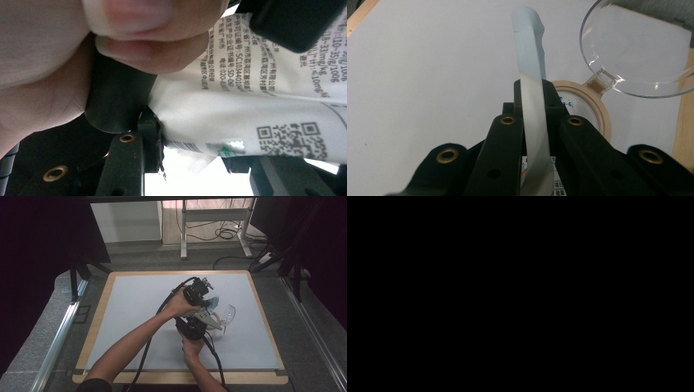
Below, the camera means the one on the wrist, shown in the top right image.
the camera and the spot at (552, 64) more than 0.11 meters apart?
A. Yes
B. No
A
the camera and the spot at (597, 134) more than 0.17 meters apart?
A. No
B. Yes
A
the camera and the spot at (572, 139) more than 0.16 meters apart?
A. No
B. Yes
A
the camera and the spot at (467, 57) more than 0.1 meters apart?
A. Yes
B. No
A
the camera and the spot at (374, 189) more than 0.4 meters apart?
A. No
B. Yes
A
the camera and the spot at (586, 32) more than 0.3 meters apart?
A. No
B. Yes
A
